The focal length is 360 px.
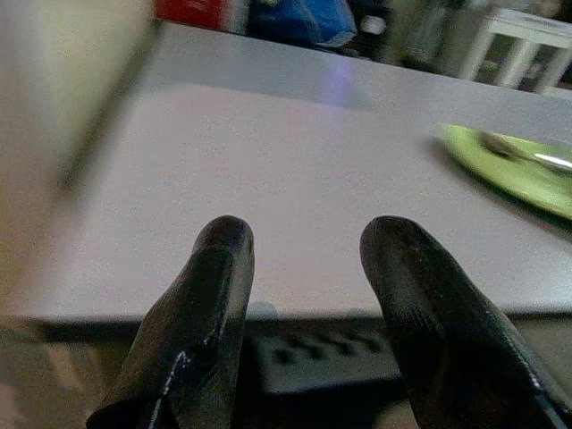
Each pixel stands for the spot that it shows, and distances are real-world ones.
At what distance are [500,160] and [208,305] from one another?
462 millimetres

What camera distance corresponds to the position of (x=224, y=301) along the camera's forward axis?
6.5 centimetres

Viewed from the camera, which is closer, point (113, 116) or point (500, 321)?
point (500, 321)

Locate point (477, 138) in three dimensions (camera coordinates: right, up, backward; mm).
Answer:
(253, 96, -467)

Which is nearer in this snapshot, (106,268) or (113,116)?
(106,268)

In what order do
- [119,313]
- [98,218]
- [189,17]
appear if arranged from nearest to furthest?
[119,313], [98,218], [189,17]

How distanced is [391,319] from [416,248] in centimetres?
1.8

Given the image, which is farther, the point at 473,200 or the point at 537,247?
the point at 473,200

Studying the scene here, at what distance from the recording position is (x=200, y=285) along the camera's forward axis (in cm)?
6.7

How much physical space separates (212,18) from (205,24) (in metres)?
0.023

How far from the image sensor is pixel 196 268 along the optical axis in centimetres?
7.2

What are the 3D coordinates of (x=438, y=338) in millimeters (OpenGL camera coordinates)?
(27, -22, -62)

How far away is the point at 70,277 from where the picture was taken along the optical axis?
0.578 feet

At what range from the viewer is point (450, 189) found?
359 mm

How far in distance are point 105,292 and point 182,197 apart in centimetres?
9.7

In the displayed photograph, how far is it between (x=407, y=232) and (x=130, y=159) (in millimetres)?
258

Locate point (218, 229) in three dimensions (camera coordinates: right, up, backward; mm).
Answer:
(-17, -5, -91)

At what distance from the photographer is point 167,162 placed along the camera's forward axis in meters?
0.295

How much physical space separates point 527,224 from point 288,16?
775 millimetres

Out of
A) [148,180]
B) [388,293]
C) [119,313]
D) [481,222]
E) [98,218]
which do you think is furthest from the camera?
[481,222]

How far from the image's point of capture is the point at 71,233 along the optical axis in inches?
8.02

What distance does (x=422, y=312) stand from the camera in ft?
0.223

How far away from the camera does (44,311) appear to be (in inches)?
6.20
